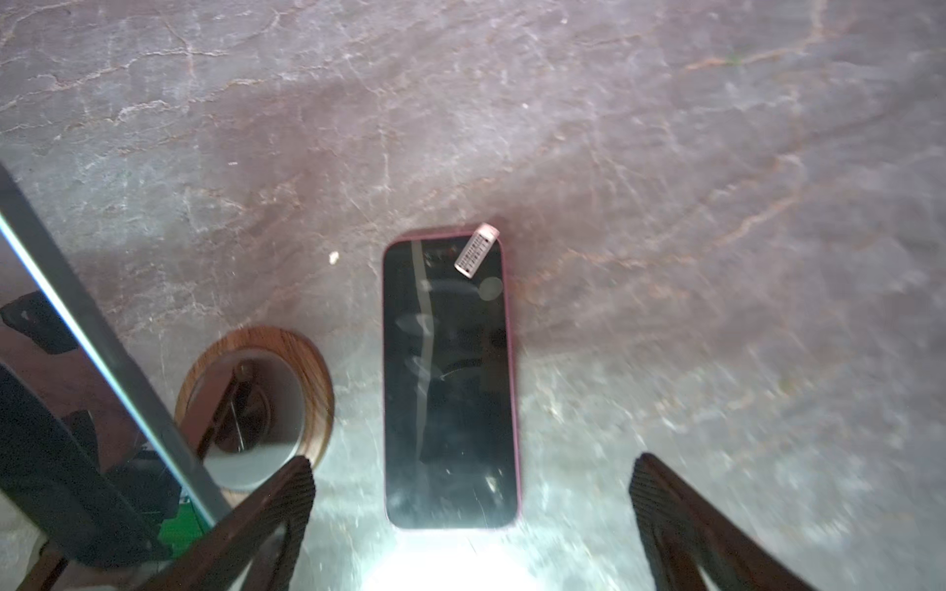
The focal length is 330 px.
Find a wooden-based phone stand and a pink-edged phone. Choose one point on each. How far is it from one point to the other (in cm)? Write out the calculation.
Wooden-based phone stand: pixel (255, 399), depth: about 18.3 cm
Pink-edged phone: pixel (451, 378), depth: about 18.0 cm
Difference in the image plane: about 10.8 cm
Depth difference = 18.3 - 18.0 = 0.3 cm
Total distance = sqrt(difference in the image plane^2 + depth difference^2) = sqrt(10.8^2 + 0.3^2) = 10.8 cm
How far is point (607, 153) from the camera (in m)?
0.201
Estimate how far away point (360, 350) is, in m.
0.196
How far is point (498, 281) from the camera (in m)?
0.184
